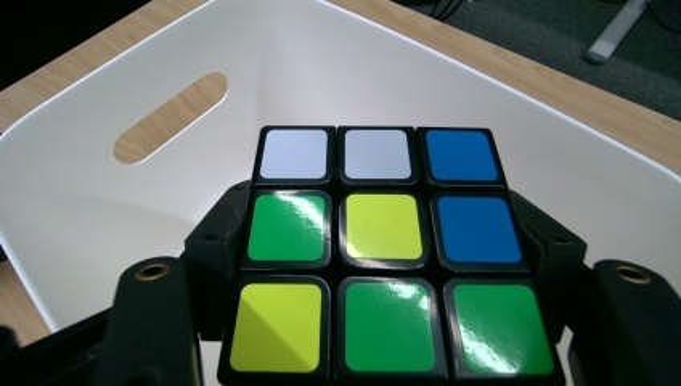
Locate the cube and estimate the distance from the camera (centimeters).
378,250, 7.0cm
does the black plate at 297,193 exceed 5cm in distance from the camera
Not in view.
